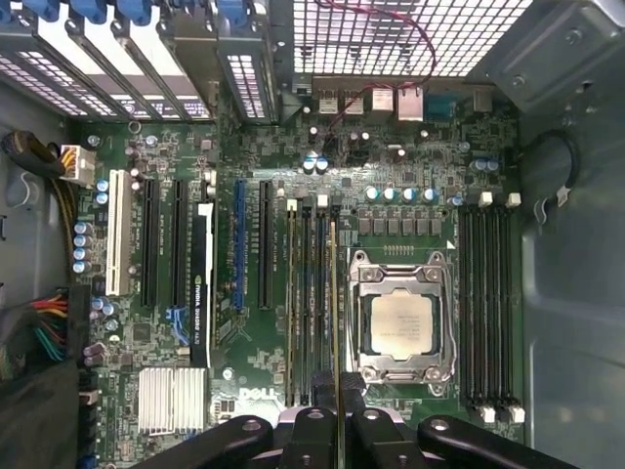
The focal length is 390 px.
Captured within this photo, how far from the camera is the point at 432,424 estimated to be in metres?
0.109

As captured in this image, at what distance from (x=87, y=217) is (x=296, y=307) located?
162mm

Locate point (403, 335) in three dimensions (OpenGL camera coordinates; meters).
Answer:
(0.065, -0.066, -0.269)

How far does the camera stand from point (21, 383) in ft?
0.654

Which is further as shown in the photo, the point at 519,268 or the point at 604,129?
the point at 519,268

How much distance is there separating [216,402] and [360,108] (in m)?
0.228

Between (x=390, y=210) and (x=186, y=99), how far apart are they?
0.155 metres

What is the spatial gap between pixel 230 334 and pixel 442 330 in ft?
0.484

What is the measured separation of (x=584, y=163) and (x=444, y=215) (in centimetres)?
8.9

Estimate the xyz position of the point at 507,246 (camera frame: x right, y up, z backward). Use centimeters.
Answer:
(14.2, -0.5, -27.7)

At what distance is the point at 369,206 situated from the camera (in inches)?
11.02

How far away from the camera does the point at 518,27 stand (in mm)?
193

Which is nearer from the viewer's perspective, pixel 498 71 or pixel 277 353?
pixel 498 71

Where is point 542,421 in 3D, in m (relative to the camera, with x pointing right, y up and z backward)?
(0.157, -0.123, -0.260)

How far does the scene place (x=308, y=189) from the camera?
0.913 ft

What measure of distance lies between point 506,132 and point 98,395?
0.350 metres

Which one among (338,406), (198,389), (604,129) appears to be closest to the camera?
(338,406)

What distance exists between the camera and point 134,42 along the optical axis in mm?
180

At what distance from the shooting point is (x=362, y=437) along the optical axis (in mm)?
102

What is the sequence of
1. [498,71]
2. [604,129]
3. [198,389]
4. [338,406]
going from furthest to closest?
[198,389], [498,71], [604,129], [338,406]

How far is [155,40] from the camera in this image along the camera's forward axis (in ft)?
0.589

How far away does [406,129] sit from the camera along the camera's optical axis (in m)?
0.273

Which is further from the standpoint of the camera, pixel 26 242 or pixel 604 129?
pixel 26 242
